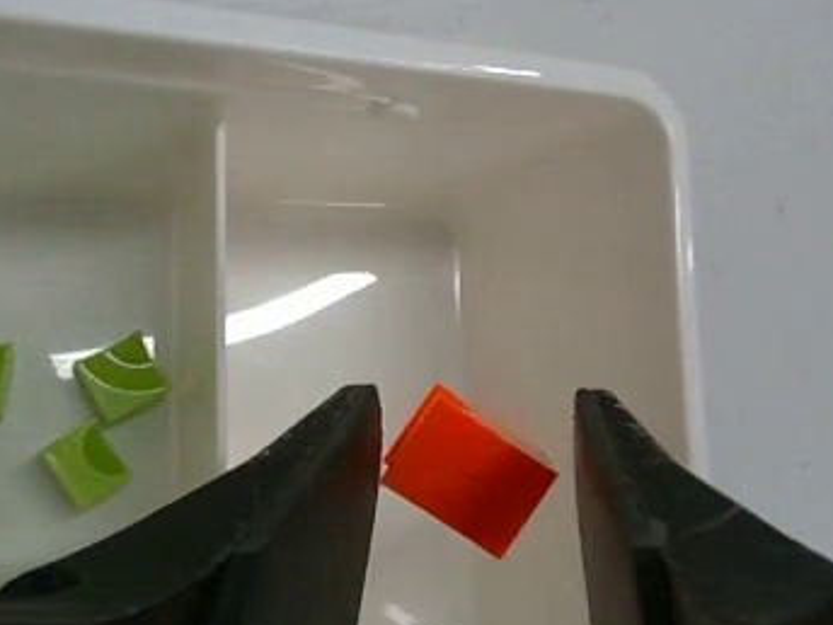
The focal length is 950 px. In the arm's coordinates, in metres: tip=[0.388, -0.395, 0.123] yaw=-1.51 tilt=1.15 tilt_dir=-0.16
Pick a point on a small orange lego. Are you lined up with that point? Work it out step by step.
Small orange lego: pixel (454, 461)
Going straight down, the gripper lands at: (320, 449)
Gap right in the image ≈ -0.010 m (as if seen from straight overhead; perspective puts the point's pixel right of the landing spot)
Gap up in the image ≈ -0.009 m
Image right, in the arm's axes = (cos(yaw), sin(yaw)) = (cos(-1.51), sin(-1.51)) = (0.061, -0.998)
Image up, in the arm's axes = (-sin(yaw), cos(yaw)) = (0.998, 0.061)
Move = gap right × image right + gap up × image up = -0.010 × (0.061, -0.998) + (-0.009) × (0.998, 0.061) = (-0.010, 0.009) m
Target = tip + move = (0.388, -0.395) + (-0.010, 0.009) = (0.378, -0.386) m
Length of the move = √((-0.010)² + 0.009²) = 0.013 m
Lined up (within 0.02 m)? 0.013 < 0.02, so yes
